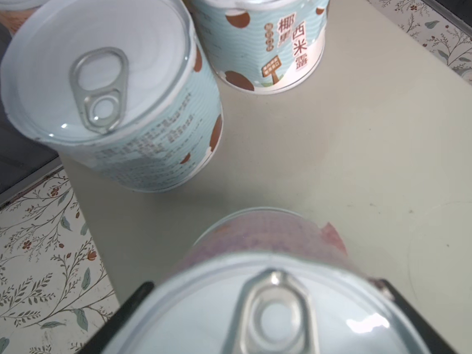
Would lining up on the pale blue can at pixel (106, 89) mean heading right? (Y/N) N
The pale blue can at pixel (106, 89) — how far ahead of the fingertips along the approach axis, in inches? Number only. 1.5
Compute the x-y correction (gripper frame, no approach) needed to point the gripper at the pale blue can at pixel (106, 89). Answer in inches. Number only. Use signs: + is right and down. (-2.2, -2.2)
